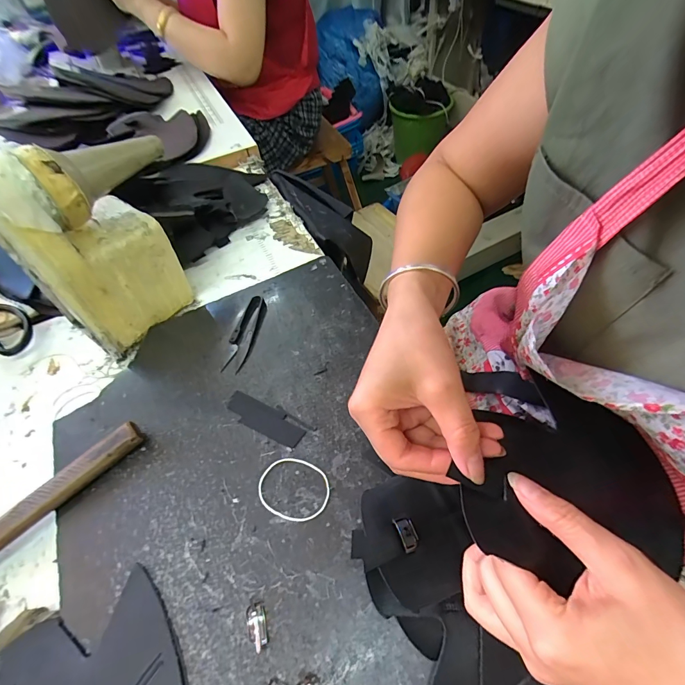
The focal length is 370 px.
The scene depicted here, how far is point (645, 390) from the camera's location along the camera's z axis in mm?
197

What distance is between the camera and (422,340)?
22.2 cm

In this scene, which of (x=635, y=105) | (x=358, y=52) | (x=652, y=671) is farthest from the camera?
(x=358, y=52)

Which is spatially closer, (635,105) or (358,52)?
(635,105)

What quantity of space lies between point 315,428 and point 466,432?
16.7 centimetres

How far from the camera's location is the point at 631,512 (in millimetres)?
266

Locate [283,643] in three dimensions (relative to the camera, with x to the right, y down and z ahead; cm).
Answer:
(-4.1, 20.9, 25.4)

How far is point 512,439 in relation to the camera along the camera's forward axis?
0.312 m

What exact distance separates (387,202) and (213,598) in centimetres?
140.5

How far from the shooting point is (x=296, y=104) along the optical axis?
951mm

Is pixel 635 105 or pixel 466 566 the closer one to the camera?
pixel 635 105

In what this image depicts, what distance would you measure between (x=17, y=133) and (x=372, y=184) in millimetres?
1490

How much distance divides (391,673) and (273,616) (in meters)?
0.088

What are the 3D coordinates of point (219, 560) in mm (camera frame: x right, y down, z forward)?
(-96, 170, 286)

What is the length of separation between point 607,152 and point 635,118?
0.021m

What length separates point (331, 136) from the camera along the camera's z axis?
1092mm

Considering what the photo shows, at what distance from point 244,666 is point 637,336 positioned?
32.9 cm

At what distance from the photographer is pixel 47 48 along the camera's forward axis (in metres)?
0.943

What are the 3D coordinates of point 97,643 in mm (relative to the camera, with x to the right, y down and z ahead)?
(-174, 215, 260)

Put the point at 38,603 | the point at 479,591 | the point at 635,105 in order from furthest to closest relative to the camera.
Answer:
1. the point at 38,603
2. the point at 479,591
3. the point at 635,105

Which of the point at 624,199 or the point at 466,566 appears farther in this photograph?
the point at 466,566

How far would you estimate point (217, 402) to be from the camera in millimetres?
368

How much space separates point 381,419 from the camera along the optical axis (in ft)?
0.714
